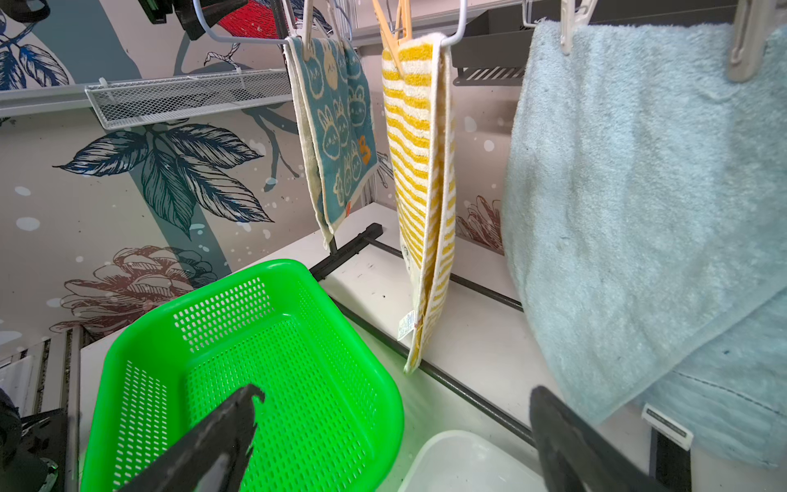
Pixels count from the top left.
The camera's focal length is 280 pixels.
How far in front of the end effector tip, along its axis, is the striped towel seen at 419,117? Close to 0.182 meters.
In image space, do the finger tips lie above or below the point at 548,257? The finger tips appear below the point at 548,257 in the image.
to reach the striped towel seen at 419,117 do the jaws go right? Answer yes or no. yes
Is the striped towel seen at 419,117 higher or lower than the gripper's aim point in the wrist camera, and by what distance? Roughly 0.073 meters up.
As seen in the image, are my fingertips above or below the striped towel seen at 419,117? In the image, the fingertips are below the striped towel seen at 419,117.
